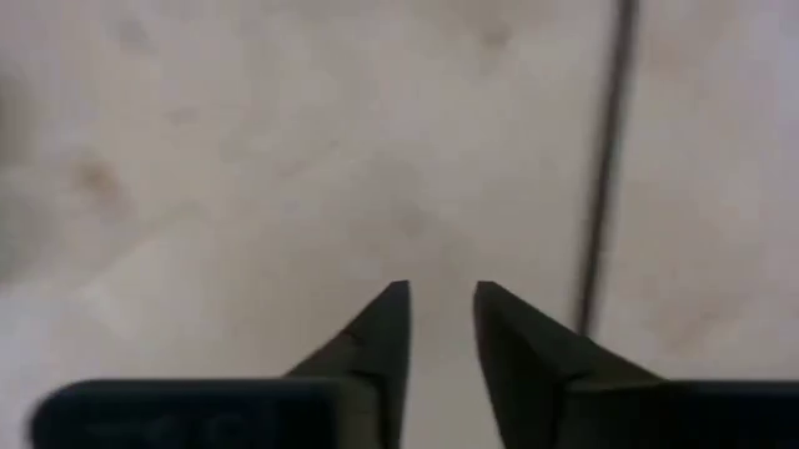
Tell me whether the brush at (609, 162) is above or below the gripper axis in the wrist view, and how far.
[1] down: 1.1 in [2] up: 1.1 in
[2]
How far in front of the tool tip does the brush at (609, 162) sit along the approach axis, ignoring sideways offset?
[1] 0.9 in [2] 0.5 in [3] 1.7 in [4] 0.3 in
[3]
gripper has to go right for the brush at (609, 162)?
[1] No [2] Yes
[2]
